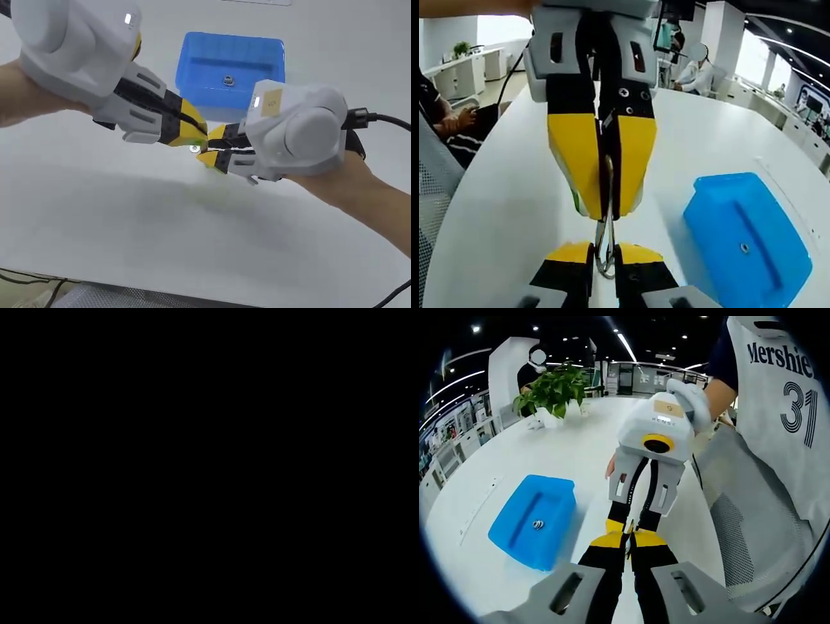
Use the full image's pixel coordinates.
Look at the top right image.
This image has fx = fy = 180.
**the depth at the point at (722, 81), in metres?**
2.116 metres from the camera.

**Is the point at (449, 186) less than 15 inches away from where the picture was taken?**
yep

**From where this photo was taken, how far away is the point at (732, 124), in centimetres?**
The camera is 53.2 centimetres from the point at (732, 124).

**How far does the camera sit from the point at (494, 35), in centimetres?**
Estimated at 283.6 centimetres.

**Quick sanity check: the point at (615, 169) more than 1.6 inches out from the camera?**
yep

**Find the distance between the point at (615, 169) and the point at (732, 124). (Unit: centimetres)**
approx 59.0 centimetres

